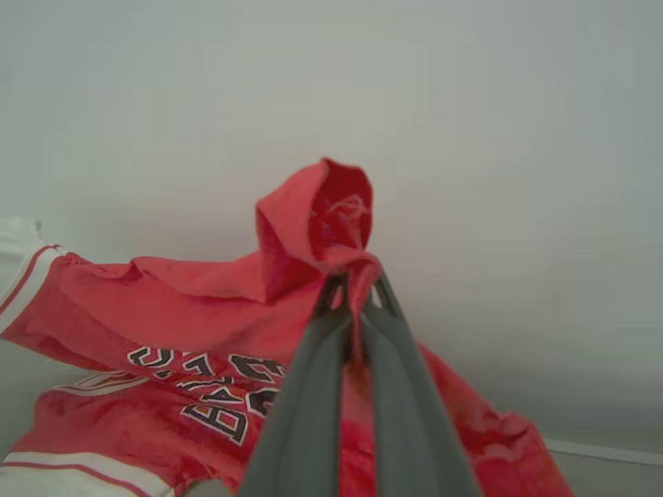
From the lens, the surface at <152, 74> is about 10 in away.
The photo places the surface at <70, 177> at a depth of 14 in.
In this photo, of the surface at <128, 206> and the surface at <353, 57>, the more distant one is the surface at <128, 206>.
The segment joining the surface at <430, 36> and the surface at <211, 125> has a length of 7 in.
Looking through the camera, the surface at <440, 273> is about 12 in away.
